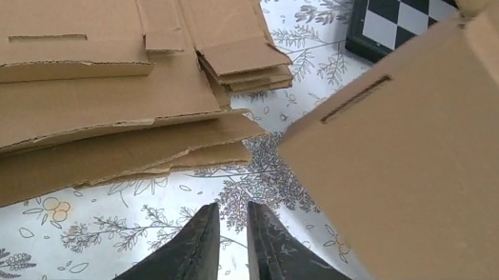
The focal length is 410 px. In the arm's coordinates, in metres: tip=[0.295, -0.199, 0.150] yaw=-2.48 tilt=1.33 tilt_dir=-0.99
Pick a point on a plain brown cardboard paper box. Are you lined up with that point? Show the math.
Plain brown cardboard paper box: pixel (449, 180)
Spot straight below the gripper: (176, 267)
Error right in the image ~ 0.131 m
Error up in the image ~ 0.039 m
Image right, in the arm's axes = (cos(yaw), sin(yaw)) = (cos(-2.48), sin(-2.48)) = (-0.789, -0.614)
Image up, in the arm's axes = (-sin(yaw), cos(yaw)) = (0.614, -0.789)
Move = error right * image right + error up * image up = 0.131 * (-0.789, -0.614) + 0.039 * (0.614, -0.789) = (-0.079, -0.111) m
New position = tip + move = (0.295, -0.199) + (-0.079, -0.111) = (0.216, -0.310) m
Distance to move = sqrt((-0.079)**2 + (-0.111)**2) = 0.136 m
Lined up (within 0.02 m)? 0.136 >= 0.02, so no
